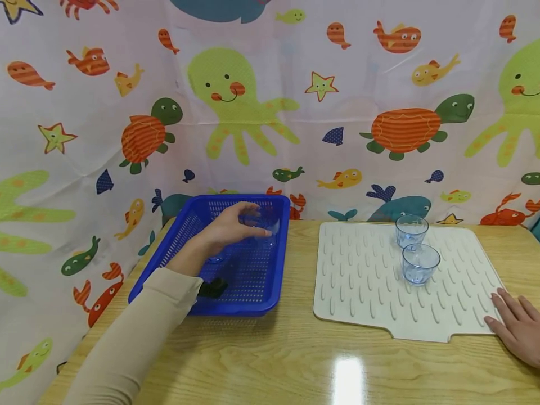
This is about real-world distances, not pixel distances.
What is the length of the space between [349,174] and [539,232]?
0.50m

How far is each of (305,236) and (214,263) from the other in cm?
23.9

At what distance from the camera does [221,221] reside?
0.49 meters

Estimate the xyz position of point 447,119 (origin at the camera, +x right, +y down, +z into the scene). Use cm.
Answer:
(36.4, -19.1, 52.1)

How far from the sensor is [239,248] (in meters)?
0.71

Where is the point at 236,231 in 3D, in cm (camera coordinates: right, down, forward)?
(-5.6, 5.6, 48.1)

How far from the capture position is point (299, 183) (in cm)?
70.6

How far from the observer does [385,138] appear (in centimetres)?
57.6

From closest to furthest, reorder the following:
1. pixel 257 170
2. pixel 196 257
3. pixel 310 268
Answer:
pixel 196 257
pixel 310 268
pixel 257 170

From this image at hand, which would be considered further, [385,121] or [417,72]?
[385,121]

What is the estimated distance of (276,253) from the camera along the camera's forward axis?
21.98 inches

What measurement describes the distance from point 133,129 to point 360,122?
48.6 centimetres

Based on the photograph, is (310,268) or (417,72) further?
(310,268)

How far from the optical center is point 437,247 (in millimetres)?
623

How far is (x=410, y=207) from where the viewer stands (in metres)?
0.69

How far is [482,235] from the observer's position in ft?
2.14

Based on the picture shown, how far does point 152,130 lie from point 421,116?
59.6 centimetres

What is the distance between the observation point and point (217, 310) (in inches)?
18.37

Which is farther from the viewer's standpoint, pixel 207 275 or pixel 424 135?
pixel 207 275

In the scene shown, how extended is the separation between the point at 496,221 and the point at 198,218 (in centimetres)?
78.7

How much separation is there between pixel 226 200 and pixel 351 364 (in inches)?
19.87

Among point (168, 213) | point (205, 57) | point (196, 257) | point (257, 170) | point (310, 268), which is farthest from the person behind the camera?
point (168, 213)

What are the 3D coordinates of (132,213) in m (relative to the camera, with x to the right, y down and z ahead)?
(-0.308, 0.028, 0.660)
